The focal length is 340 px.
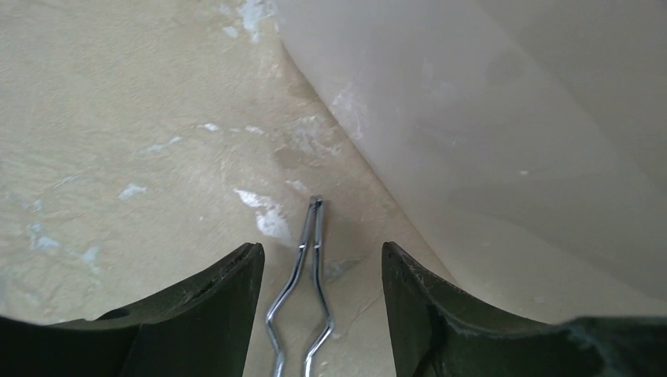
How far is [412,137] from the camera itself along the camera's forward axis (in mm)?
184

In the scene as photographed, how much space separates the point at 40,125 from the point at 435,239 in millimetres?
214

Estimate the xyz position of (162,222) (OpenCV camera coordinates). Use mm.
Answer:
(-90, 16, 173)

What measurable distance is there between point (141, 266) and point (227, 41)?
0.413ft

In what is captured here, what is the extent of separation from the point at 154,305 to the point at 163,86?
0.449 ft

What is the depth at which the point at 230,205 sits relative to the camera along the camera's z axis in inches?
6.92

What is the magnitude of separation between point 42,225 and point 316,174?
0.458 ft

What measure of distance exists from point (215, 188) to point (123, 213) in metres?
0.048

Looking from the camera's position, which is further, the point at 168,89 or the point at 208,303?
the point at 168,89

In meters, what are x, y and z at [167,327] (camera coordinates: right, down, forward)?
(-0.033, 0.026, 0.064)

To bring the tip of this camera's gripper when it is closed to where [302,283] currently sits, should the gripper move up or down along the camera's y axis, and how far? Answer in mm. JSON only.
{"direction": "down", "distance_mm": 24}

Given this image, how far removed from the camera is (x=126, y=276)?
17.0cm

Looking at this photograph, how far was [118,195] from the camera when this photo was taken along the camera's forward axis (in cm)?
17.1

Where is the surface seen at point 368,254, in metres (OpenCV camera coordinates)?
(0.016, 0.033, 0.180)

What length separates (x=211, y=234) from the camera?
0.572 feet

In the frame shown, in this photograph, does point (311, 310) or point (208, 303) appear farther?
point (311, 310)

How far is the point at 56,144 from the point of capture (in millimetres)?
170

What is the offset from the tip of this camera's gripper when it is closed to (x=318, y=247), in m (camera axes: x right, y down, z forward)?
(-0.003, 0.005, 0.030)

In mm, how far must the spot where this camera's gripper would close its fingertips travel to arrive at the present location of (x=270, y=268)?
42

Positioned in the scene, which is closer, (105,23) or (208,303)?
(208,303)

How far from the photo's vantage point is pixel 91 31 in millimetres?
175

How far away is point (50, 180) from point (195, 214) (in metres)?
0.074

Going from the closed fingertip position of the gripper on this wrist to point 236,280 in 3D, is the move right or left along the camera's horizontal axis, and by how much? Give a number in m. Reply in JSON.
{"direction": "left", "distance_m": 0.025}

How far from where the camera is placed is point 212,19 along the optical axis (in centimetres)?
18.0

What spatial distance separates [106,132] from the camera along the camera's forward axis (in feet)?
0.566
